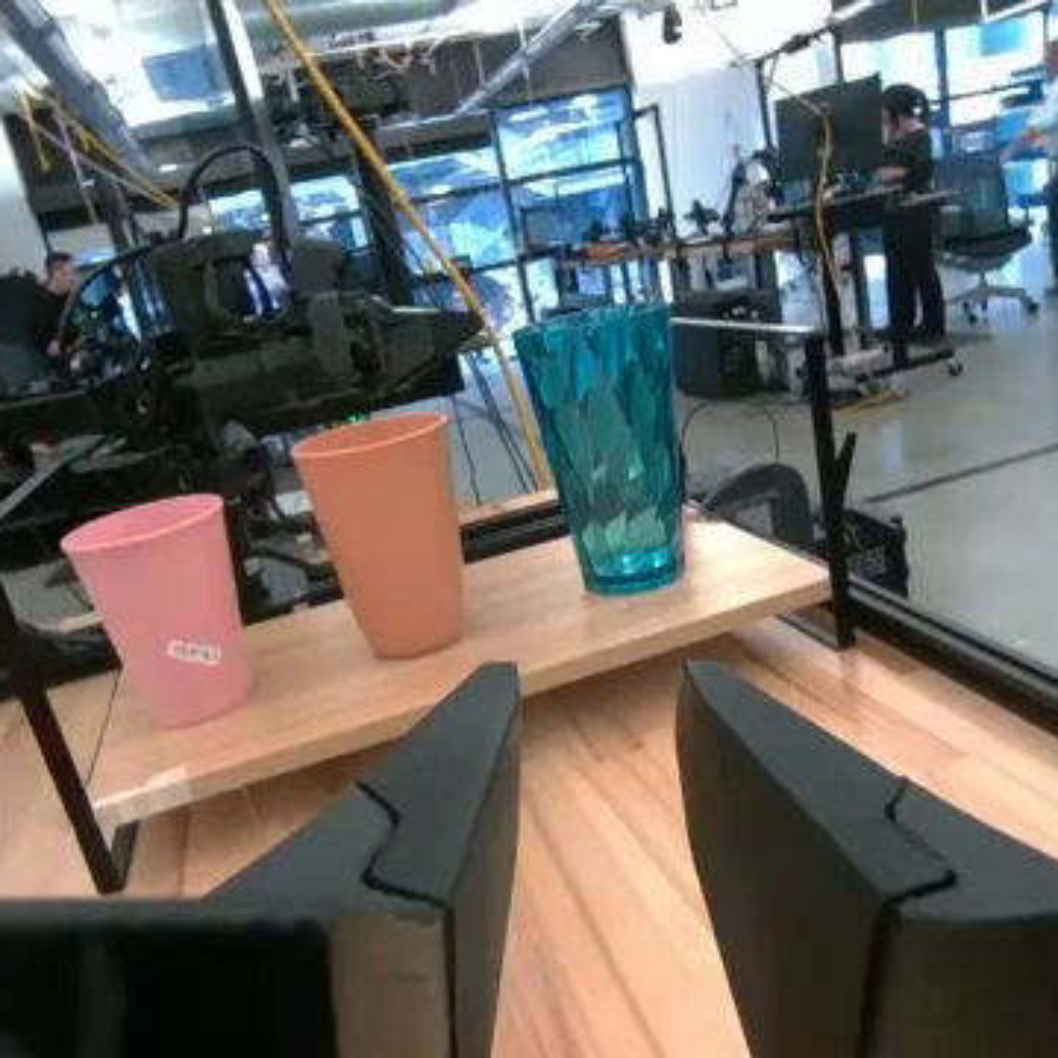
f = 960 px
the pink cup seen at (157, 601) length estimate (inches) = 5
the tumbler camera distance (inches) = 21
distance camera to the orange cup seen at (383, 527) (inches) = 20
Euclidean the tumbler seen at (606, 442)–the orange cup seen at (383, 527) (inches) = 5
